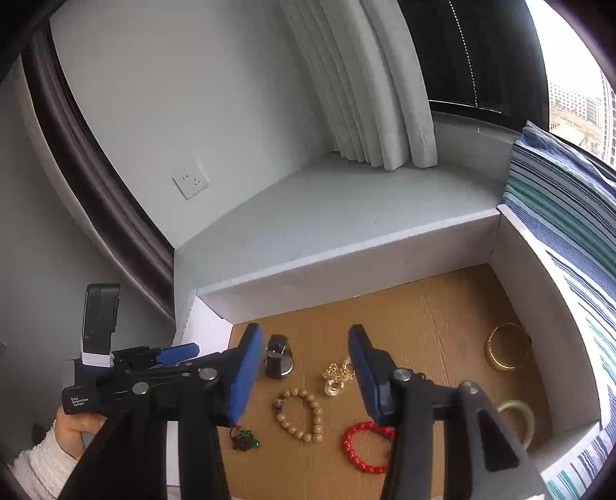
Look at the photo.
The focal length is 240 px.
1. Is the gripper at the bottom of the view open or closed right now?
It's open.
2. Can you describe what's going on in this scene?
A cardboard box holding a watch, bracelets and other small jewelry sits in a room beside a window ledge with curtains. A gripper reaches over the box from the bottom of the view. On the left, a person's hand holds another black device with a blue tip.
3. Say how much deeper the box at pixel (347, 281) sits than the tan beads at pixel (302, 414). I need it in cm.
roughly 7 centimetres
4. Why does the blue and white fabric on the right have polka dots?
It has stripes, not polka dots.
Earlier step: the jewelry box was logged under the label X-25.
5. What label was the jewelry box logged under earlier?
X-25
